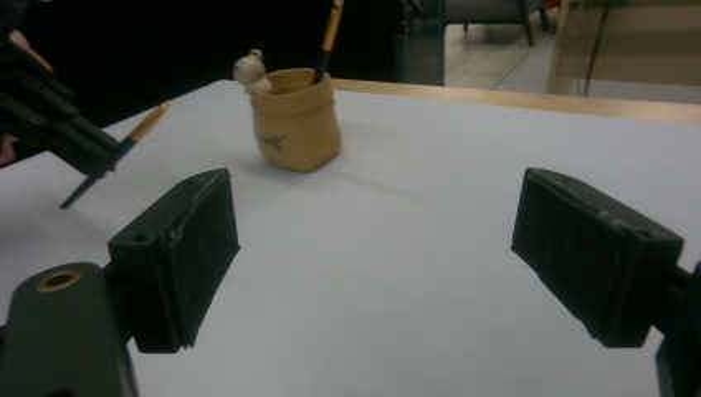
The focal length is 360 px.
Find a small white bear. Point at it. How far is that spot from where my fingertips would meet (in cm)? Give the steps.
Where the fingertips would meet: pixel (378, 219), depth ≈ 11.2 cm
Small white bear: pixel (248, 68), depth ≈ 30.8 cm
Forward = object depth − fingertip depth = 30.8 − 11.2 = 19.6 cm
Right of the fingertips ≈ -9.6 cm
Down from the fingertips ≈ -11.8 cm
Straight-line distance = √(forward² + right² + down²) = √(19.6² + (-9.6)² + (-11.8)²) = 24.8 cm
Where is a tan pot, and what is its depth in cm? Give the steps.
Position in the image: (298, 136)
Edge pixels: (256, 127), (334, 114)
Size in the image = √((334 − 256)² + (127 − 114)²) = 79 px
True size ≈ 7.3 cm
Depth = focal length × true size / size in the image = 360 × 7.3 / 79 = 33.3 cm
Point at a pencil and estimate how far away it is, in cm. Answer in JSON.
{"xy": [336, 19], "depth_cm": 27.4}
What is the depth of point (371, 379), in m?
0.171
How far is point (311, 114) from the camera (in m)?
0.311
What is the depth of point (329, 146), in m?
0.341
